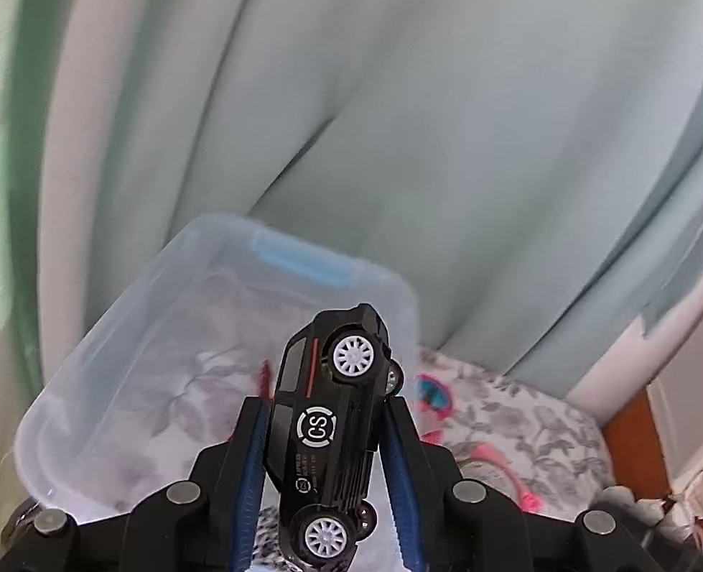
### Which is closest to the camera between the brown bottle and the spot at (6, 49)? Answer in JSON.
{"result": null}

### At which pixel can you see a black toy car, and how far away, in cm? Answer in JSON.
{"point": [331, 441], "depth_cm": 9.9}

